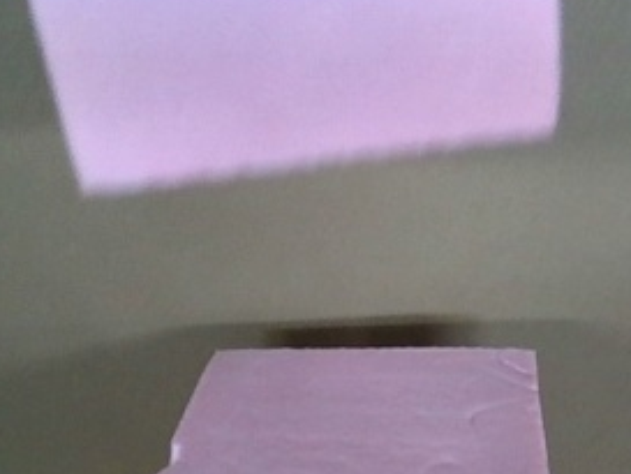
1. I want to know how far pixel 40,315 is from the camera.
7.4 in
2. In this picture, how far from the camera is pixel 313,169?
6.8 in
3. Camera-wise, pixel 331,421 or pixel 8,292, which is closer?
pixel 331,421
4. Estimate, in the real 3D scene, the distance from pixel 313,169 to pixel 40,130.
2.0 in
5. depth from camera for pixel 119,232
7.1 in
